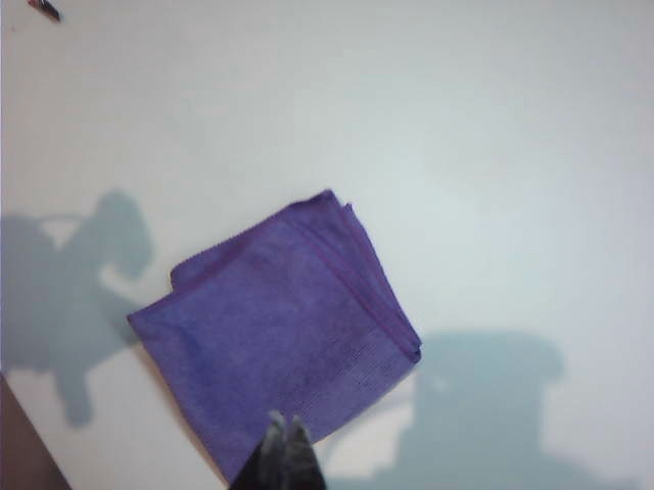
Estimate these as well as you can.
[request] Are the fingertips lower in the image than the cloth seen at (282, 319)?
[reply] Yes.
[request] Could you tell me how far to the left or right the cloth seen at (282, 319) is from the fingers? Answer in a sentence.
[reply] The lateral move that lines the hand up with the cloth seen at (282, 319) is 1.2 inches left.
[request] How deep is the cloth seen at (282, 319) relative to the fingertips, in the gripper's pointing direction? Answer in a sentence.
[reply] The approach-axis offset between the TCP and the cloth seen at (282, 319) is 7.4 inches.
